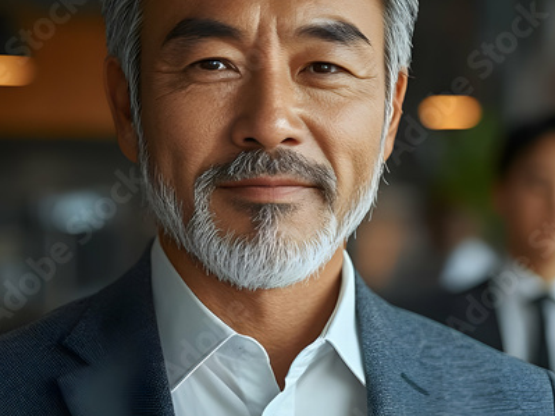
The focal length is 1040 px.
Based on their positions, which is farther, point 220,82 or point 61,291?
point 61,291

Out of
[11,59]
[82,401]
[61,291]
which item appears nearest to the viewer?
[82,401]

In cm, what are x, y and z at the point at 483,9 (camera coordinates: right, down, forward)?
(125, -120, 624)

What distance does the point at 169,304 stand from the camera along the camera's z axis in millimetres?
1396

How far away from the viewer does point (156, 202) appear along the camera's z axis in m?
1.38

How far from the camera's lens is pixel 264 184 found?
51.1 inches

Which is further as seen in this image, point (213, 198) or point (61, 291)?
point (61, 291)

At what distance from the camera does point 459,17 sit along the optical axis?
639cm

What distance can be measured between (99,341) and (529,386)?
602 mm

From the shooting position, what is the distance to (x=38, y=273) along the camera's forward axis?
6855 millimetres

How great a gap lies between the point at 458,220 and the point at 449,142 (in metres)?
0.53

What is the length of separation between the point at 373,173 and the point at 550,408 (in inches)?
16.7

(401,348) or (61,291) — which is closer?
(401,348)

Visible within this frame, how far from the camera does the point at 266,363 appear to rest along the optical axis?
1.36 m

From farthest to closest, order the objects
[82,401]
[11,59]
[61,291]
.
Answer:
[61,291]
[11,59]
[82,401]

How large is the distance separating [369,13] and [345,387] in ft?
1.64

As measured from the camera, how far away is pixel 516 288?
3.42m

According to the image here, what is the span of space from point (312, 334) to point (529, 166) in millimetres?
2314

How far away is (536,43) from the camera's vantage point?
6200mm

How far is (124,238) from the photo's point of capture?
697 cm

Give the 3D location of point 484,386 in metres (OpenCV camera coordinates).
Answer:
(0.29, 0.25, 1.46)

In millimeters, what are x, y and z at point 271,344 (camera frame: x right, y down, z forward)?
(-7, 183, 1400)

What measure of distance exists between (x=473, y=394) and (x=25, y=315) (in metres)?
5.41
